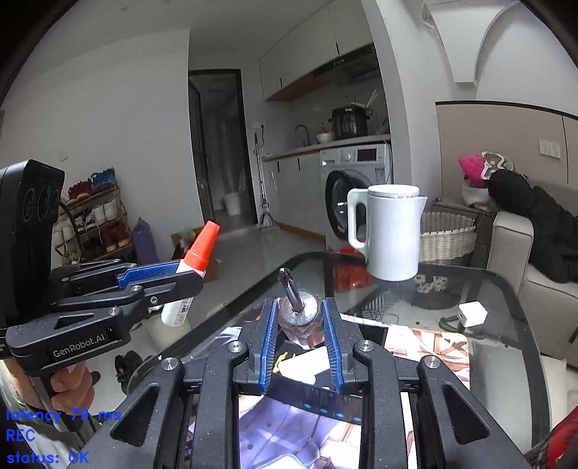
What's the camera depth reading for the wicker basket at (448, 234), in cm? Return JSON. {"result_cm": 81.1}
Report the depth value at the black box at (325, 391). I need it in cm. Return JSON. {"result_cm": 19.3}
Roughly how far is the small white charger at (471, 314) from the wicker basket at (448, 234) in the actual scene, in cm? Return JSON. {"result_cm": 62.5}
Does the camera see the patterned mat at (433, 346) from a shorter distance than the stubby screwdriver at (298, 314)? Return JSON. {"result": false}
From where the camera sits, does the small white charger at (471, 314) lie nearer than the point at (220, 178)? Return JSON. {"result": true}
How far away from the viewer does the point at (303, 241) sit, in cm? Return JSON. {"result_cm": 216.9}
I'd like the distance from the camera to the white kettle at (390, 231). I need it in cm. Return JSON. {"result_cm": 48.7}
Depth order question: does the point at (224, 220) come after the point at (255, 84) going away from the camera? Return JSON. {"result": true}
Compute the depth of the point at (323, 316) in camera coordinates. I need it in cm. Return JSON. {"result_cm": 11.1}
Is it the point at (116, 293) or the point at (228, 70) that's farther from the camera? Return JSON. {"result": "point at (228, 70)"}
